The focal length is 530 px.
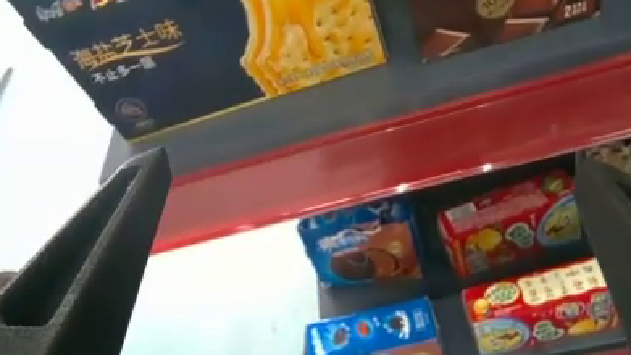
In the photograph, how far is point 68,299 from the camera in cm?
8.4

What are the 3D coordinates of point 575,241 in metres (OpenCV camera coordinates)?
(0.291, 0.072, 0.589)

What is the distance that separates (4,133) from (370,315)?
6.050ft

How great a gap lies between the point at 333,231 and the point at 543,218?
0.227m

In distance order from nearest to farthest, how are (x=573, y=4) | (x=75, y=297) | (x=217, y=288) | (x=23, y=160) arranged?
(x=75, y=297), (x=573, y=4), (x=217, y=288), (x=23, y=160)

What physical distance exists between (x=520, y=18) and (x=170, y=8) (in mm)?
159

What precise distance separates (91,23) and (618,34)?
239 mm

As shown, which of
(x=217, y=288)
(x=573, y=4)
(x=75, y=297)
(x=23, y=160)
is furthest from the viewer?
(x=23, y=160)

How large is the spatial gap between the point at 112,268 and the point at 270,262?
1.205 metres

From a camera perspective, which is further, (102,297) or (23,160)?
(23,160)

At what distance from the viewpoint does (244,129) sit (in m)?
0.278

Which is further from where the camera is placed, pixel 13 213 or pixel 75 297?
pixel 13 213

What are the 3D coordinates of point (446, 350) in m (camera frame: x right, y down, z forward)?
(0.140, 0.187, 0.563)

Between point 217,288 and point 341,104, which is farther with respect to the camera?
point 217,288

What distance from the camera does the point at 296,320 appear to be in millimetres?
1178

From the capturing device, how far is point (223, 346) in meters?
1.187

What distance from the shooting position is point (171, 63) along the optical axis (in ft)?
0.878

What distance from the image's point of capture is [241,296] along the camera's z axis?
1251 mm

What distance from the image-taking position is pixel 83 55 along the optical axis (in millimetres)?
263

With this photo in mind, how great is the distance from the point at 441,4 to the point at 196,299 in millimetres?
1158

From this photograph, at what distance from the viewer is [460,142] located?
25.1cm

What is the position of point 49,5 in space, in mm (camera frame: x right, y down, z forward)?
(-118, -76, 243)

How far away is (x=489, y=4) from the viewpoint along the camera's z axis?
0.241 m
